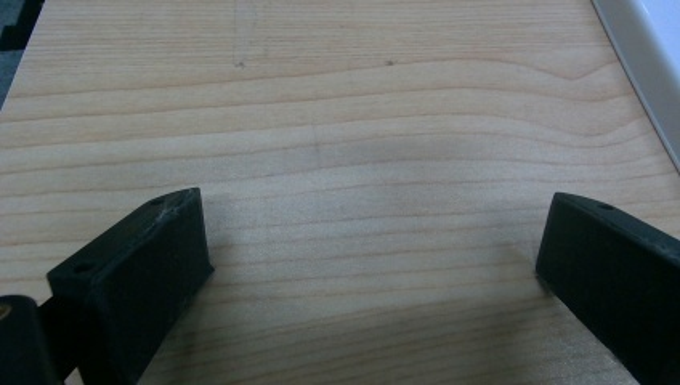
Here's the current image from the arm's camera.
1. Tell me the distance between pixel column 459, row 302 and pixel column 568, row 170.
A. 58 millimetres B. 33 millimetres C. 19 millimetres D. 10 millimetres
A
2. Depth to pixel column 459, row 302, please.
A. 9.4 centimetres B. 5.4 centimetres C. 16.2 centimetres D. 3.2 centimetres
A
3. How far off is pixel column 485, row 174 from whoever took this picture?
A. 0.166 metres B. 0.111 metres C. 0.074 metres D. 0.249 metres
B
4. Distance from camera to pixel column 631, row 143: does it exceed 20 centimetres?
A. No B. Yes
A
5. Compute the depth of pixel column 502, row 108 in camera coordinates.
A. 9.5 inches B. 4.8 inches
B
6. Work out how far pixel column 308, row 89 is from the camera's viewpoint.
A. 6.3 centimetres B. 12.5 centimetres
B
